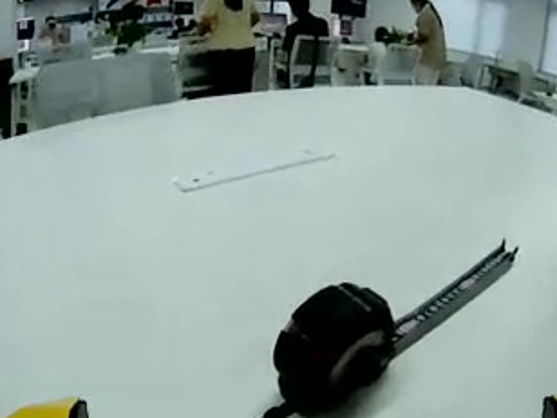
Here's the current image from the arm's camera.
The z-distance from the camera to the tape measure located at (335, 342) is 0.218m.
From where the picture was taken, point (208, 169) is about 0.640m away.
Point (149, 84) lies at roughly 1.182m from the camera.
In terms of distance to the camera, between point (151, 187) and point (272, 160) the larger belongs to point (272, 160).
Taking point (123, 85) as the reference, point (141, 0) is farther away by 4.642m.
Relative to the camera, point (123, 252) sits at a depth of 0.423m.
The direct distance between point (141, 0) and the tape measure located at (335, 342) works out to 7.150m.
